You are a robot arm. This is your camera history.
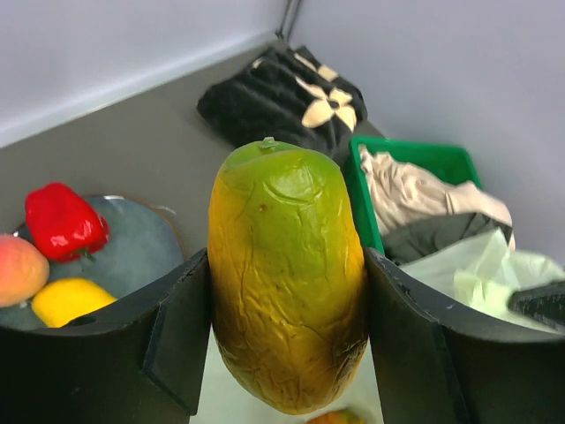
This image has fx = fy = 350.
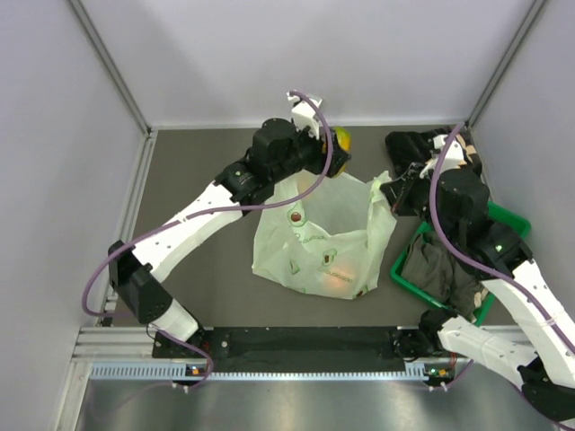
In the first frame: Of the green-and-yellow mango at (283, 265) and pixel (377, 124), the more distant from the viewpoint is pixel (377, 124).
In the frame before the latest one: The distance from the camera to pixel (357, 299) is 11.4 cm.
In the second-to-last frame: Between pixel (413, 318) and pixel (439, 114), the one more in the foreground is pixel (413, 318).
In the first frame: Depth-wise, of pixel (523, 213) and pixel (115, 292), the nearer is pixel (115, 292).
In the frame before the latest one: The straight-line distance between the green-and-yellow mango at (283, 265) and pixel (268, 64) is 56.1 cm.
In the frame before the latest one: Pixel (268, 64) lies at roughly 59.4 cm from the camera.
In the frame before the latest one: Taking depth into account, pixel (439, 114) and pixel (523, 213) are 24.2 cm apart.
